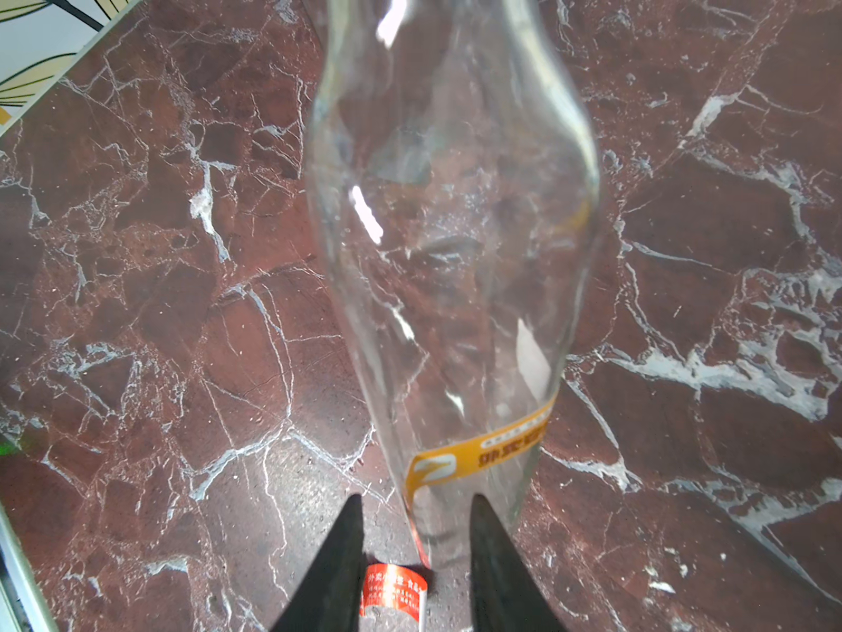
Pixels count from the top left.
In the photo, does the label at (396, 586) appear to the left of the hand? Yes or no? Yes.
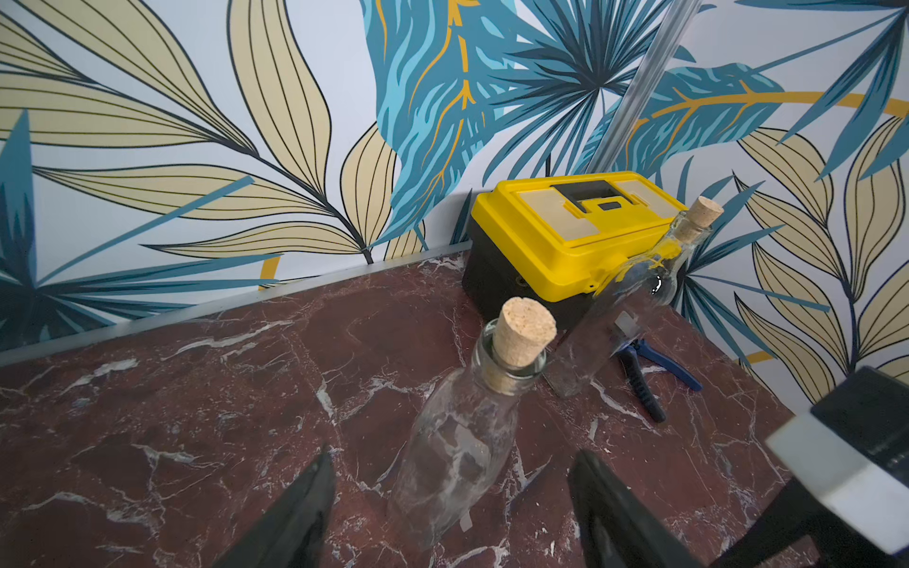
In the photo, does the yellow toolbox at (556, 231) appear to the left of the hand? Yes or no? No.
